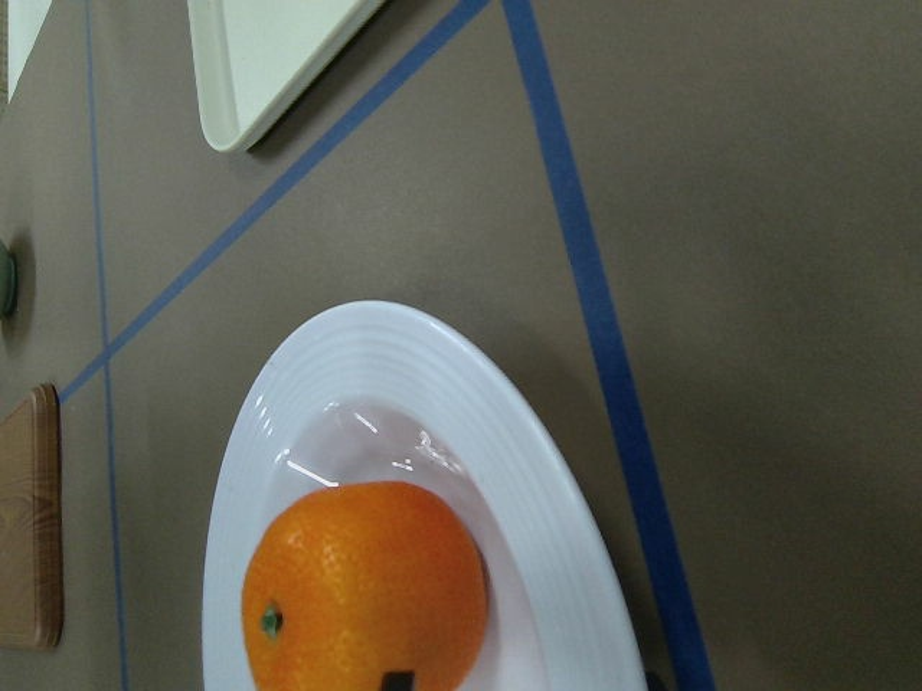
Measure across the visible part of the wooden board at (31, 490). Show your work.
True size ≈ 20.9 cm
Endpoints: (31, 392), (31, 648)
Apparent size = 648 - 392 = 256 px
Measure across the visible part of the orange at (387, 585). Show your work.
True size ≈ 6.8 cm
Endpoints: (244, 585), (484, 585)
Apparent size = 484 - 244 = 240 px
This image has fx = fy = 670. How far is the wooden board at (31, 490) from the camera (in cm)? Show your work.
Depth = focal length × true size / apparent size = 670 × 20.9 / 256 = 54.7 cm
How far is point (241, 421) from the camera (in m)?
0.270
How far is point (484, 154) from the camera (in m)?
0.222
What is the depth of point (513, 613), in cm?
18.3
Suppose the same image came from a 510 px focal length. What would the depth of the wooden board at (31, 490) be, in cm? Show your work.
Depth = focal length × true size / apparent size = 510 × 20.9 / 256 = 41.6 cm
